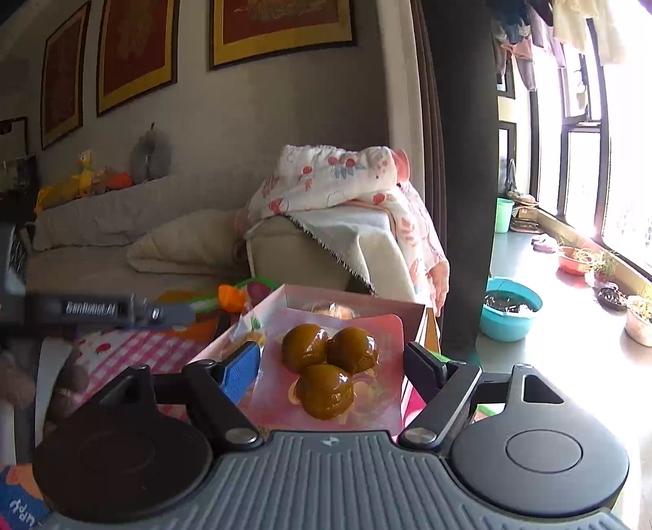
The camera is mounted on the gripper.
Between the surface at x=222, y=226 and the surface at x=475, y=142, the distance is 31.3 in.
In camera coordinates, the surface at x=475, y=142 has a depth of 31.3 in.
The surface at x=165, y=60 lies at a distance from the surface at x=322, y=19 of about 33.2 in.
Along the depth axis, the surface at x=165, y=60 lies beyond the surface at x=322, y=19 by 6.1 in.
Between the surface at x=197, y=338 and the surface at x=370, y=144, the one that comes first in depth is the surface at x=197, y=338.
Between the surface at x=222, y=226 and the surface at x=556, y=317, the one that lies farther from the camera is the surface at x=556, y=317.
Measured in 3D, the distance from the surface at x=370, y=144 to the surface at x=197, y=338 is 40.6 in.
